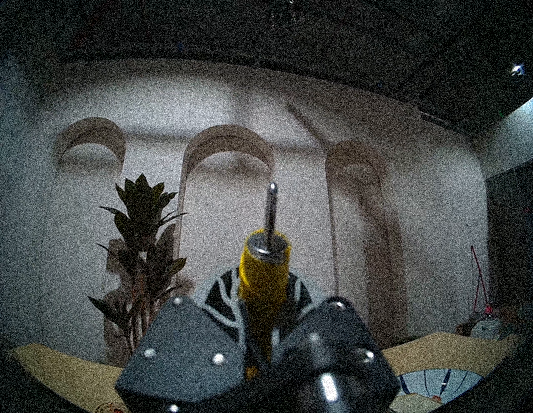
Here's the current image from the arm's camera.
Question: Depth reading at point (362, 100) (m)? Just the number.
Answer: 2.28

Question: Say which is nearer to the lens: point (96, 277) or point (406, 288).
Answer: point (96, 277)

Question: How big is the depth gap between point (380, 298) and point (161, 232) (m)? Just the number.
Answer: 0.40

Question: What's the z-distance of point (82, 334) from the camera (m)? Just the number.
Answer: 1.29

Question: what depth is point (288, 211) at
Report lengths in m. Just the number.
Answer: 1.72

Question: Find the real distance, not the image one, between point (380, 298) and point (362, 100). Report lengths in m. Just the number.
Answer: 2.25

